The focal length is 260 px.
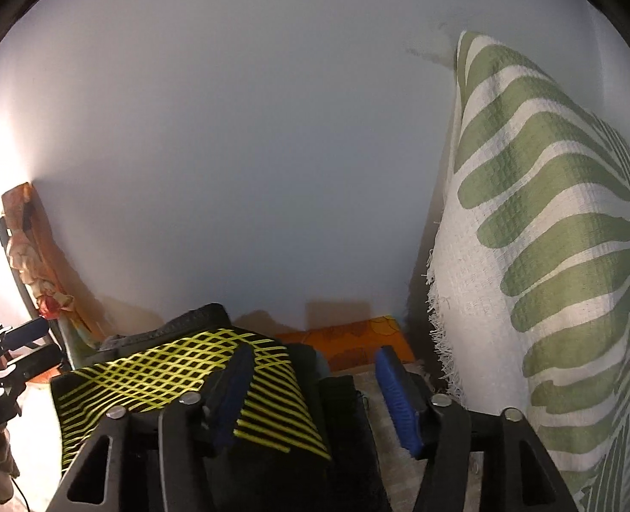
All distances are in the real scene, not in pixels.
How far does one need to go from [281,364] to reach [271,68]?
0.804ft

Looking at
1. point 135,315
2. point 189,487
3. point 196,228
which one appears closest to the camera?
point 189,487

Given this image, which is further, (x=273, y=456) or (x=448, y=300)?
(x=448, y=300)

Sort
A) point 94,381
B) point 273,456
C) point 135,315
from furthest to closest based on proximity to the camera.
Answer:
point 135,315
point 94,381
point 273,456

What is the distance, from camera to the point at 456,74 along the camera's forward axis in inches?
7.79

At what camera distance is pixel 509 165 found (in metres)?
0.161

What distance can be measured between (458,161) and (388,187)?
0.085 m

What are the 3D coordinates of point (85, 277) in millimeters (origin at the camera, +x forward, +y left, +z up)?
(263, 317, -22)

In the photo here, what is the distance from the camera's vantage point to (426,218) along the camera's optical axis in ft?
0.998

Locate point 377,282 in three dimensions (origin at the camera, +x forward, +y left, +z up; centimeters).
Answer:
(35.6, -8.6, -3.5)

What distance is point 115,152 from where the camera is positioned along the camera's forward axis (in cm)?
19.2

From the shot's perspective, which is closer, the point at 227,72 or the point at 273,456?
the point at 273,456

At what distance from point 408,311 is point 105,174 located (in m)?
0.461

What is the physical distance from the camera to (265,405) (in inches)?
5.96

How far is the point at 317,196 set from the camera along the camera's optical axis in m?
0.268

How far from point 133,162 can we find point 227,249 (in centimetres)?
14.3

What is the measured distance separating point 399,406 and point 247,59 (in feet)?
0.844

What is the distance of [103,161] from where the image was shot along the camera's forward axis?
19.3cm

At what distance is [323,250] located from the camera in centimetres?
31.0

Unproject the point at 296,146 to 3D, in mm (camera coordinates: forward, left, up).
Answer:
(233, 17, 103)

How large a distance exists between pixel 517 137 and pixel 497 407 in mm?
253

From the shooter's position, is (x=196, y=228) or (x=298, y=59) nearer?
(x=298, y=59)

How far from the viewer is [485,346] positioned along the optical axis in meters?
0.203
